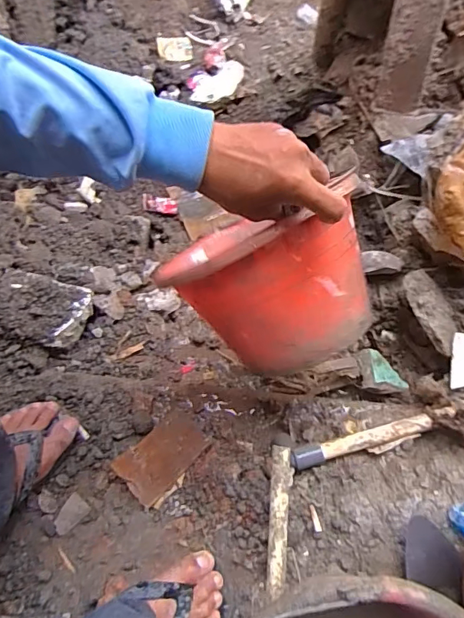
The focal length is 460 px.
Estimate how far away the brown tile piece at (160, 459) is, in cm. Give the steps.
Endpoints: (128, 488), (200, 429)
Physical size ~ 13.2 cm
Size in the image = sqrt((200 - 128)**2 + (488 - 429)**2) = 93 px
Distance = focal length * physical size / size in the image = 460 * 13.2 / 93 = 65.3 cm
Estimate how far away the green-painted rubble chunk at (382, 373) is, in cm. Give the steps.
Endpoints: (361, 350), (399, 392)
Physical size ~ 9.0 cm
Size in the image = sqrt((399 - 361)**2 + (392 - 350)**2) = 57 px
Distance = focal length * physical size / size in the image = 460 * 9.0 / 57 = 72.6 cm
